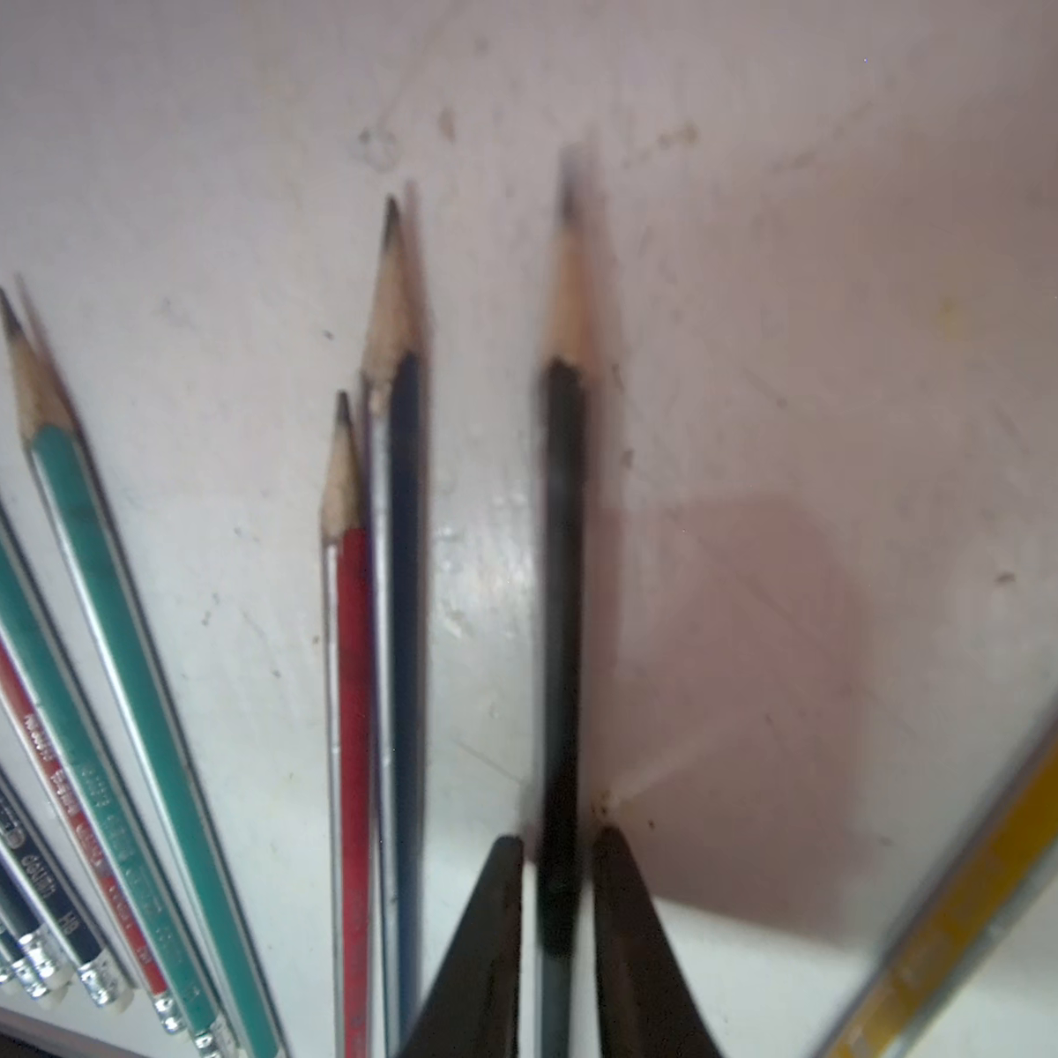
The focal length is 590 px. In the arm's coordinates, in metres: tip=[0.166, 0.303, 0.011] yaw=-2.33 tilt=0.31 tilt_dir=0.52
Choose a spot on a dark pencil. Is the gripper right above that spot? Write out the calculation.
Dark pencil: pixel (569, 321)
Spot straight below the gripper: (568, 861)
Gap right in the image ≈ -0.001 m
Gap up in the image ≈ 0.078 m
Image right, in the arm's axes = (cos(yaw), sin(yaw)) = (cos(-2.33), sin(-2.33)) = (-0.688, -0.725)
Image up, in the arm's axes = (-sin(yaw), cos(yaw)) = (0.725, -0.688)
Move = gap right · image right + gap up · image up = -0.001 · (-0.688, -0.725) + 0.078 · (0.725, -0.688) = (0.057, -0.053) m
New position = tip + move = (0.166, 0.303) + (0.057, -0.053) = (0.223, 0.250) m
Distance to move = √(0.057² + (-0.053)²) = 0.078 m
Lined up (within 0.02 m)? 0.078 ≥ 0.02, so no
